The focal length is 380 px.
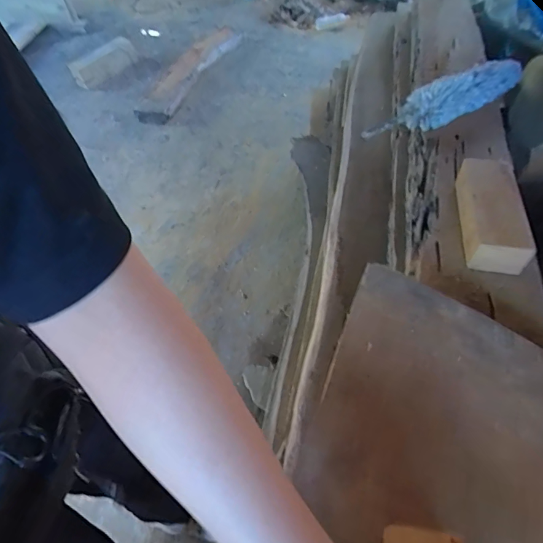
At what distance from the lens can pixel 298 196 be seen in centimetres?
157.7

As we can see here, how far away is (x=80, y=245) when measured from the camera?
149 millimetres

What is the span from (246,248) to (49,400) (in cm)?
126.3

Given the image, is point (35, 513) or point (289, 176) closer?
point (35, 513)

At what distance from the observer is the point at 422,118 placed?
0.625 metres

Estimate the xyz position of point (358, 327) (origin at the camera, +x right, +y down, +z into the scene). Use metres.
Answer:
(0.083, 0.053, 0.366)

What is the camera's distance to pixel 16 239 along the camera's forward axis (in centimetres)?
13.8

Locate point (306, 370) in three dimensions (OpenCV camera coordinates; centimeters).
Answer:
(4.5, 12.9, 49.8)

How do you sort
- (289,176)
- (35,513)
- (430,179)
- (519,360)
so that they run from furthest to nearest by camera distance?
1. (289,176)
2. (430,179)
3. (519,360)
4. (35,513)

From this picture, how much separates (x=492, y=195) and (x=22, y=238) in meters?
0.484

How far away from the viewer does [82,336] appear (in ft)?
0.528

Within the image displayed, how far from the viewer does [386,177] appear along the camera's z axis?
0.778 metres

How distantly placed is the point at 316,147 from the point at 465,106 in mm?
584

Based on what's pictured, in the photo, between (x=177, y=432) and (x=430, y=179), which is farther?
(x=430, y=179)

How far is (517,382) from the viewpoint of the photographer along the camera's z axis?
329 millimetres

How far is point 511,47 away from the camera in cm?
91.6

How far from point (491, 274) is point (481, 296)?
0.132 ft

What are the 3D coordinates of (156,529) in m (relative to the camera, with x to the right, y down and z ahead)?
(-0.280, 0.627, 0.928)

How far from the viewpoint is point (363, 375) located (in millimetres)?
333

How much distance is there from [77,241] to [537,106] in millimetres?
914

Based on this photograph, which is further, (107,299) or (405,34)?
(405,34)

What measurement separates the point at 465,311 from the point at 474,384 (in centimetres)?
7.3

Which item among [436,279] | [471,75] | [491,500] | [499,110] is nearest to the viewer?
[491,500]
